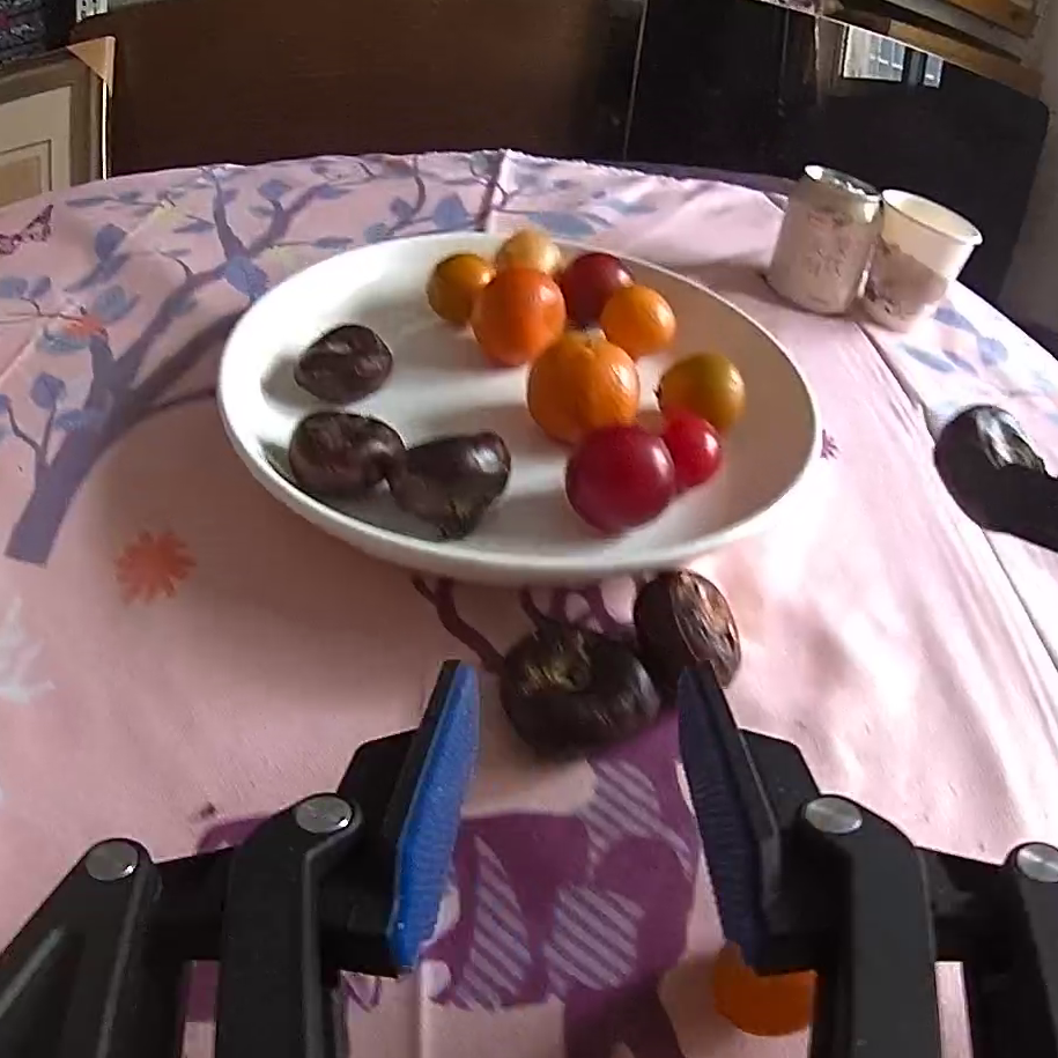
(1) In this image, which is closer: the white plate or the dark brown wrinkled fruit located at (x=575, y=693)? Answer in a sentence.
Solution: The dark brown wrinkled fruit is nearer.
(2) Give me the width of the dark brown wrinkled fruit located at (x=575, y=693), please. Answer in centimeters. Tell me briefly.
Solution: Looks like 4.1 cm.
